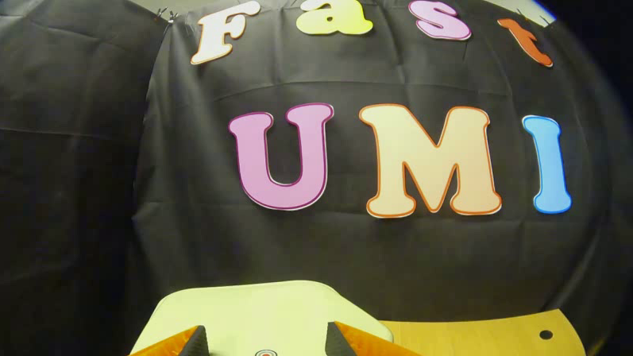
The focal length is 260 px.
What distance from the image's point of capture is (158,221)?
69.0cm

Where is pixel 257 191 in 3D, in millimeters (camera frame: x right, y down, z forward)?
(-152, 40, 646)

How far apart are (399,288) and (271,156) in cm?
50.5

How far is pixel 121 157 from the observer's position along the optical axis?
1.980 ft

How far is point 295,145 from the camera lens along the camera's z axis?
0.630 metres

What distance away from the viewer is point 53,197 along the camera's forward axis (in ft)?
1.162

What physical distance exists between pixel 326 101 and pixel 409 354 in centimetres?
60.9

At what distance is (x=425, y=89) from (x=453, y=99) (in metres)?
0.077

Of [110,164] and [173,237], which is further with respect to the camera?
[173,237]

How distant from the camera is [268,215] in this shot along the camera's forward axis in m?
0.643

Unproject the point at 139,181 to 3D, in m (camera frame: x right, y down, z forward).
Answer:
(-0.562, -0.006, 0.674)

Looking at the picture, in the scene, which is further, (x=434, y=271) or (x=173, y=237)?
(x=173, y=237)

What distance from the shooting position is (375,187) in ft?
1.919

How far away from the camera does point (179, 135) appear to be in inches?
27.75

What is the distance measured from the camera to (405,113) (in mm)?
568

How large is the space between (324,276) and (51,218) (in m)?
0.721

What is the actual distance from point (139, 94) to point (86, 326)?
85.8 centimetres

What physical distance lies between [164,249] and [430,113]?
0.903 meters

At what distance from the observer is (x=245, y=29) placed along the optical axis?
67.7cm

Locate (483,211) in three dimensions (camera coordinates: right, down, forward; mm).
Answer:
(416, 71, 523)
